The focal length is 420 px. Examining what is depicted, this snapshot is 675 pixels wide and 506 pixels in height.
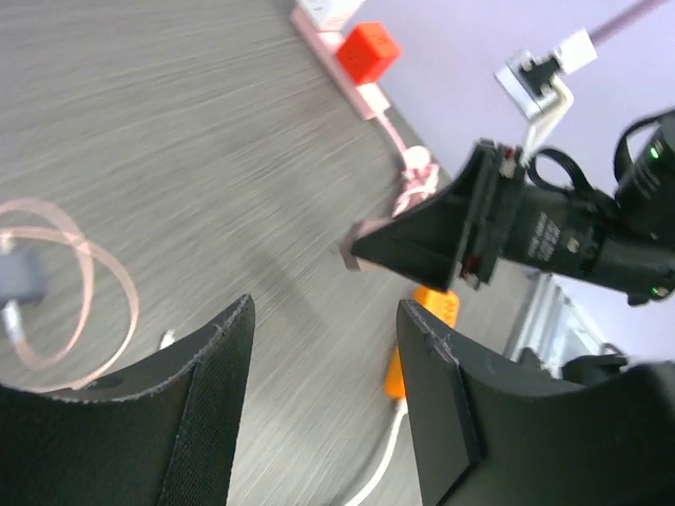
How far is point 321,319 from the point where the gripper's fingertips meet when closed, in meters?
0.29

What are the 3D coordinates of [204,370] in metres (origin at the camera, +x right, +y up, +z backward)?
(-0.029, -0.024, -0.088)

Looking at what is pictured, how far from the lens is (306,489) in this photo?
0.36 metres

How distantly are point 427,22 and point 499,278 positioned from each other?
16.94 inches

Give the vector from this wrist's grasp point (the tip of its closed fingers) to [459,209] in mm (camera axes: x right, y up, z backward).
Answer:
(80, 48, -114)

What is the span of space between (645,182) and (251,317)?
0.21 meters

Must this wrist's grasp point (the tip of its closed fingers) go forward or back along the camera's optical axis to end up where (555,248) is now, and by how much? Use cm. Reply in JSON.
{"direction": "forward", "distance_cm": 11.2}

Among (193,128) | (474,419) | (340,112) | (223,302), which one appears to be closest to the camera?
(474,419)

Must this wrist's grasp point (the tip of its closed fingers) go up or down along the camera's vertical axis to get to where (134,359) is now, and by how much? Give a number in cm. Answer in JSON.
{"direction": "down", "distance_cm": 6.4}

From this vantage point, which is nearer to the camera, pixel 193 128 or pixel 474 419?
pixel 474 419

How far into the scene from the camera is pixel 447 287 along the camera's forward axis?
0.914 feet

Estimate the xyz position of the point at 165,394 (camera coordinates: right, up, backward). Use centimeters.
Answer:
(-2.8, -2.3, -6.7)

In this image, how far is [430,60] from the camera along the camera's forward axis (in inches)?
27.07

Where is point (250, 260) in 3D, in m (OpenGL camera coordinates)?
(-0.089, -0.006, -0.418)

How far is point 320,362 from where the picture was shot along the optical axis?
41.7cm

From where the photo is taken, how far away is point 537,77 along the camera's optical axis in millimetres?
247

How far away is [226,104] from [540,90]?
1.165 ft

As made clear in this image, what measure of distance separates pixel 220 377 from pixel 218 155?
0.39 m

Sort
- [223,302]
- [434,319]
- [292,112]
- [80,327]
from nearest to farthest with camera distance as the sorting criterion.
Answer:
[434,319] → [80,327] → [223,302] → [292,112]

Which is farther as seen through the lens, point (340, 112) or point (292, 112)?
point (340, 112)

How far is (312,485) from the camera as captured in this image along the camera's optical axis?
36.2 centimetres

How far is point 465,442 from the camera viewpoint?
0.08 metres

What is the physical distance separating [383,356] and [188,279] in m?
0.23

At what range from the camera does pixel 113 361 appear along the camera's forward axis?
31.2 cm

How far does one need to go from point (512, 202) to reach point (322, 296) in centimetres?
24.7

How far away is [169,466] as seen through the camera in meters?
0.07

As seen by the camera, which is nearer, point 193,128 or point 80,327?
point 80,327
